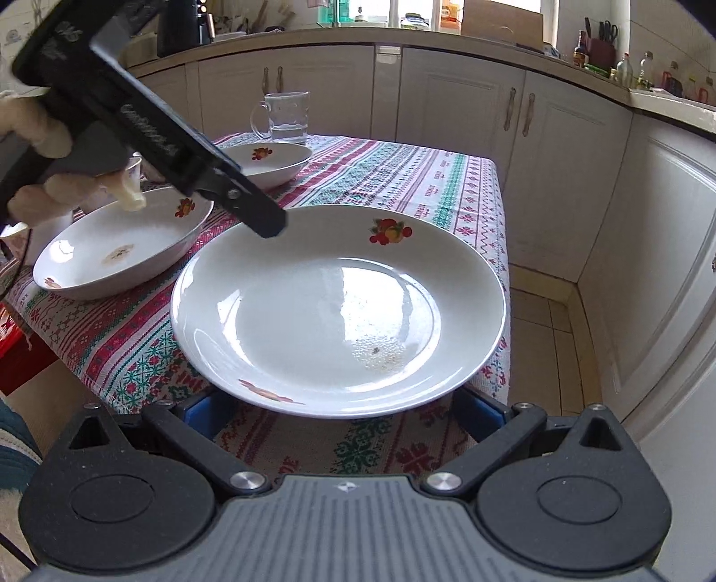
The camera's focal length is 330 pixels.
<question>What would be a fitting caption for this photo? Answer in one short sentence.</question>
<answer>White dishes are set out on a patterned cloth in a kitchen as a gripper reaches in.</answer>
<question>Taking depth into account, what's the distance between the point at column 478, row 152 and the large white plate near column 340, row 309? No need to be exact.</question>
<answer>As the crow flies, the point at column 478, row 152 to the large white plate near column 340, row 309 is 0.96 m.</answer>
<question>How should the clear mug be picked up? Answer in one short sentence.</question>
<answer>Grip it gently by its handle and keep it upright, since it looks like breakable glass.</answer>
<question>depth of the point at column 119, row 100
No need to be exact.</question>
<answer>Seen from the camera, the point at column 119, row 100 lies at a depth of 0.09 m.</answer>
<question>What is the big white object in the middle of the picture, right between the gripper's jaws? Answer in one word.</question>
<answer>Plate</answer>
<question>Checking: how far is the point at column 446, row 110 from the point at column 523, row 314? No need to be exact.</question>
<answer>Measured point to point, the point at column 446, row 110 and the point at column 523, row 314 are 0.73 m apart.</answer>
<question>Give me the depth of the large white plate near column 340, row 309. No need to be exact.</question>
<answer>The camera depth at the large white plate near column 340, row 309 is 0.20 m.</answer>
